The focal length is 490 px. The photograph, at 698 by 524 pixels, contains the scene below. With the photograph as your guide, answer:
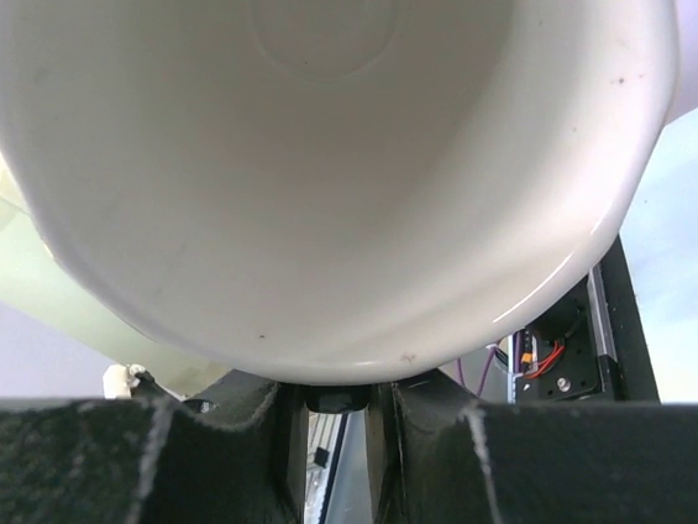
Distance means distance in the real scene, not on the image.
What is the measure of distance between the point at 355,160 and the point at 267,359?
0.046m

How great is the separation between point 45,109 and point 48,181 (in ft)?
0.037

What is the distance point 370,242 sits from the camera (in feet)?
0.314

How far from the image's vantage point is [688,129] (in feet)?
2.013

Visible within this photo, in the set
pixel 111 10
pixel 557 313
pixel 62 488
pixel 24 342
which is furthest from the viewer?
pixel 24 342

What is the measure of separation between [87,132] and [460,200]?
2.68 inches

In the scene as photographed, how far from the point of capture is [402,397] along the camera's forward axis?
7.6cm

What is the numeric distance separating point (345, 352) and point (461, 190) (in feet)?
0.126

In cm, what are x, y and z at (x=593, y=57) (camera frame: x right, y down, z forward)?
(4.3, -3.6, 8.4)

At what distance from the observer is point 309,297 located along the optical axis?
3.59 inches

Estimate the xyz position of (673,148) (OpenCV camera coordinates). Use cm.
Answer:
(41.6, -14.5, 61.4)

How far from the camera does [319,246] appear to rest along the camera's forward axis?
96mm

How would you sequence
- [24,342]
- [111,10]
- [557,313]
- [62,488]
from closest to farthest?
[62,488] → [111,10] → [557,313] → [24,342]

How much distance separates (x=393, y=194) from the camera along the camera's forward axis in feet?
0.326

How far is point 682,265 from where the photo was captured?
0.515 metres

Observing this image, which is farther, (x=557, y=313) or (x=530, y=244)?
(x=557, y=313)

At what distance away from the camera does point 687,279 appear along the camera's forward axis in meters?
0.502

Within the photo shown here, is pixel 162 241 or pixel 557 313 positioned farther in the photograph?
pixel 557 313

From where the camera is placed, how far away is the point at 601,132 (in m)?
0.085

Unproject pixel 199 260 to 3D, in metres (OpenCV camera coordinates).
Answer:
(-0.028, 0.000, 0.089)

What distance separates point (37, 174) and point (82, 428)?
0.180ft

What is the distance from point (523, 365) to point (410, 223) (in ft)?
1.884
